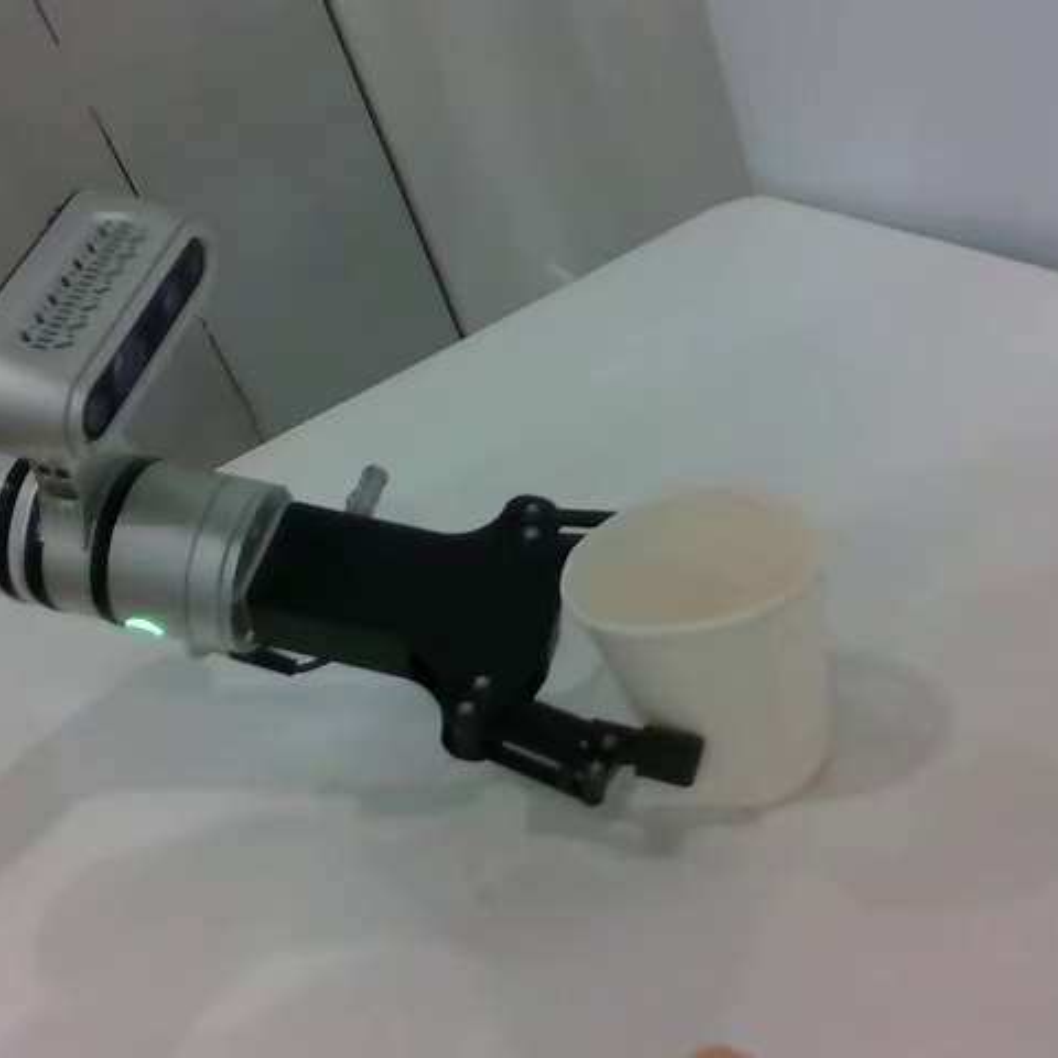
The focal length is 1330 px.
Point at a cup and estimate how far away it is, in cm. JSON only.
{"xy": [697, 589], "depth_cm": 40.0}
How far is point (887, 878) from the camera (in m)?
0.37
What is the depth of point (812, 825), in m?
0.39
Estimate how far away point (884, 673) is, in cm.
43.3
